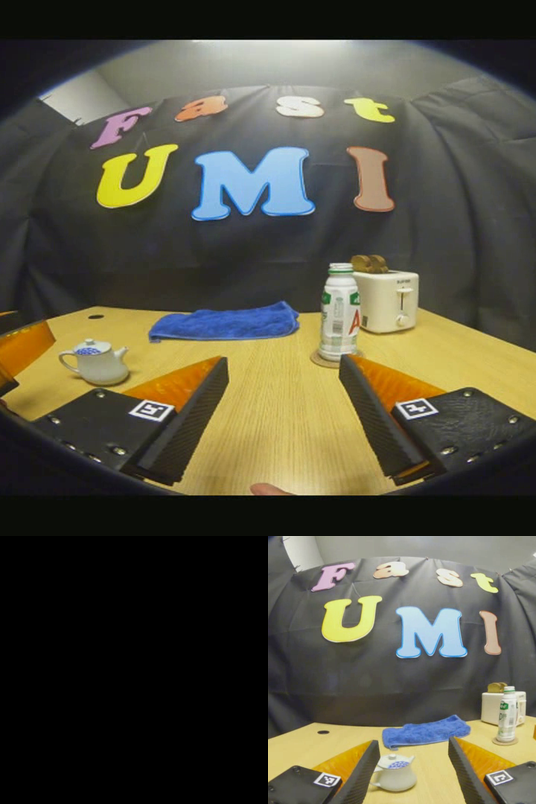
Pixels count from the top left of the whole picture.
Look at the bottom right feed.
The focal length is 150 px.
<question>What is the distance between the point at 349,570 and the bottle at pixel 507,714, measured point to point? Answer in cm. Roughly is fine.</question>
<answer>Approximately 133 centimetres.</answer>
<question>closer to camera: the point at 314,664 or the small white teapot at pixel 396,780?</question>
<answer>That's the small white teapot at pixel 396,780.</answer>
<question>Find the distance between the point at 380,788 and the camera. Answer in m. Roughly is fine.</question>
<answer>About 0.22 metres.</answer>
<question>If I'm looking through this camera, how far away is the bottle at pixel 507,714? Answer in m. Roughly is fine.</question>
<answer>That's 0.37 metres.</answer>
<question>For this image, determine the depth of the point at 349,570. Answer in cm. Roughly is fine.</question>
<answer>Around 84 centimetres.</answer>
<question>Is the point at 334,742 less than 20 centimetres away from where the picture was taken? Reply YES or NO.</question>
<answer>NO.</answer>
